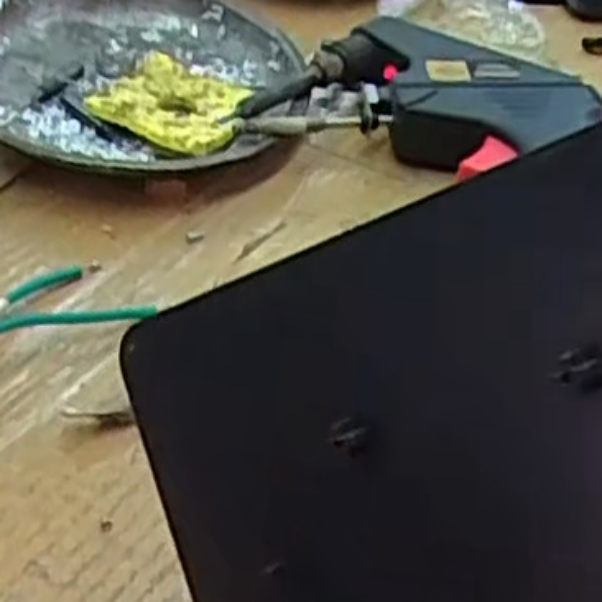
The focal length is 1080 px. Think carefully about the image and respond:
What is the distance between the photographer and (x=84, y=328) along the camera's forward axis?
0.367 metres

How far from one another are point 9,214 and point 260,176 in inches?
3.83

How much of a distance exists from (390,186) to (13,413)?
0.599 ft

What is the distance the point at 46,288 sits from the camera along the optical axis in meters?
0.379

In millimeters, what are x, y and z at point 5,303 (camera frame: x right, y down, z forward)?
(-98, 1, 367)

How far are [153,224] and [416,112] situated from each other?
0.376 ft

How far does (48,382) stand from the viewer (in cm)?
34.9

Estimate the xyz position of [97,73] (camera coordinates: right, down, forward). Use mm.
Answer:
(-87, -98, 475)

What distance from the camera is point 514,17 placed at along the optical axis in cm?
54.2

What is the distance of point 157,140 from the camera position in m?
0.439

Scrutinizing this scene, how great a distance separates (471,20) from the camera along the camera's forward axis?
547 millimetres

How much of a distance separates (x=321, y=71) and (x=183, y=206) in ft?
0.293

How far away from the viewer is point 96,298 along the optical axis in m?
0.380

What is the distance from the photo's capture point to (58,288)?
0.380 metres

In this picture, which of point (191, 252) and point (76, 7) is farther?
point (76, 7)

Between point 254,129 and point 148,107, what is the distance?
49 mm

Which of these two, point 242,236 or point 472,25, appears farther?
point 472,25

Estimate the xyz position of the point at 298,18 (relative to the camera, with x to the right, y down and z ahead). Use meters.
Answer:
(-0.001, -0.139, 0.538)

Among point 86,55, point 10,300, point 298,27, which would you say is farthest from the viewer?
point 298,27

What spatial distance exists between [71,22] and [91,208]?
120 millimetres

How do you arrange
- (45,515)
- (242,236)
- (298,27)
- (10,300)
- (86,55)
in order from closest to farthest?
(45,515), (10,300), (242,236), (86,55), (298,27)

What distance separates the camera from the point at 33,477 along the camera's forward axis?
32.3cm

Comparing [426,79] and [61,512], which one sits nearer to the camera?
[61,512]
